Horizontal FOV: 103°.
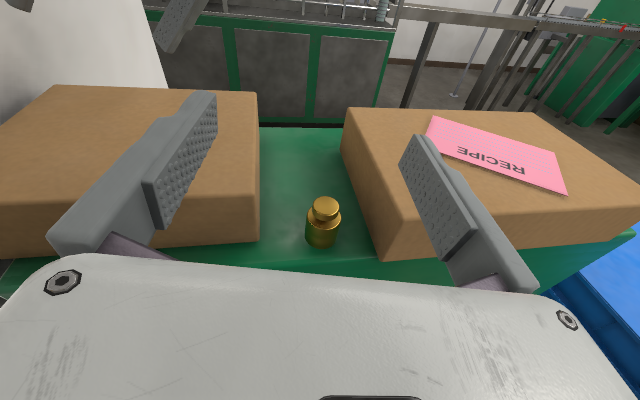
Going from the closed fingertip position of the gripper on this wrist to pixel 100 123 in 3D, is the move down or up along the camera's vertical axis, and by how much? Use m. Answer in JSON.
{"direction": "up", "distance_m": 0.029}

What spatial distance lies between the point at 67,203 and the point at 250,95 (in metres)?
0.192

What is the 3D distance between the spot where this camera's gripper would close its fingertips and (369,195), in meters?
0.114

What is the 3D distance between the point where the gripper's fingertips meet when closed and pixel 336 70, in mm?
2141

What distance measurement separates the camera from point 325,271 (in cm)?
23.1

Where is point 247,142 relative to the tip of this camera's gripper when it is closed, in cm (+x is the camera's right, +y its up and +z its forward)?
(-6.2, 1.4, 8.4)

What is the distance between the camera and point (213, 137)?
0.423ft

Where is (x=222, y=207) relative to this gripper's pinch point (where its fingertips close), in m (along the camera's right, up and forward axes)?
(-0.069, -0.042, 0.046)

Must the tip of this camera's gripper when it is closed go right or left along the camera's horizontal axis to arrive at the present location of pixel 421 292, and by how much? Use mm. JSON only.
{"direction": "right", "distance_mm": 22}

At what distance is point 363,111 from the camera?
0.956 feet

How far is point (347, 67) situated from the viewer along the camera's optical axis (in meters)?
2.033

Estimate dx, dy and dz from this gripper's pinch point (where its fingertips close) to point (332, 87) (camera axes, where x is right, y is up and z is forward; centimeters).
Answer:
(10.5, 89.5, 198.8)

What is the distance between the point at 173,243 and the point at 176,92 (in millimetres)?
168

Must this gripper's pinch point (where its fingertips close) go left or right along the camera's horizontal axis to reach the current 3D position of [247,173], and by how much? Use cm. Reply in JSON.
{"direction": "left", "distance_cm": 5.4}

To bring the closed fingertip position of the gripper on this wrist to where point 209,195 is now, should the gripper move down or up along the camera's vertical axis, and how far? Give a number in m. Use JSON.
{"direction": "down", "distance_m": 0.034}

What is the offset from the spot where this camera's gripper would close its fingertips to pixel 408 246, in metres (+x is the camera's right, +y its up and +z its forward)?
(0.074, -0.075, 0.069)

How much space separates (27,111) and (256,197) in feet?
0.712

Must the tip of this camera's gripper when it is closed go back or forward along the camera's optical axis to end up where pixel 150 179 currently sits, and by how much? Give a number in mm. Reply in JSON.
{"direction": "back", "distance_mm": 66}

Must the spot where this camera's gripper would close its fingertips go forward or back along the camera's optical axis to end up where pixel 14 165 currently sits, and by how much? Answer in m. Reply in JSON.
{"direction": "forward", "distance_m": 0.036}

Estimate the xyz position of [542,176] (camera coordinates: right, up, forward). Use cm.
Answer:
(20.3, 2.1, 23.5)
